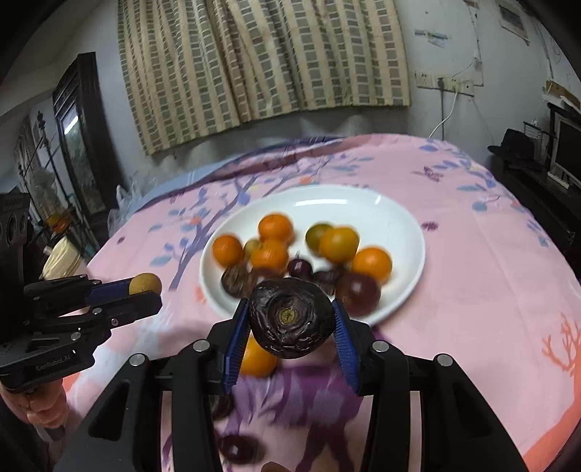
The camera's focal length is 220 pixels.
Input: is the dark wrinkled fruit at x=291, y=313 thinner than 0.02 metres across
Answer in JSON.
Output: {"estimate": false}
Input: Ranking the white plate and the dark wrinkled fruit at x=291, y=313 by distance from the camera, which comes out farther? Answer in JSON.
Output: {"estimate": "white plate"}
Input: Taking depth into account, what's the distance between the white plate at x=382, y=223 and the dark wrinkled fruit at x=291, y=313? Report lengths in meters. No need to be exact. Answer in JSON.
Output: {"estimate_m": 0.22}
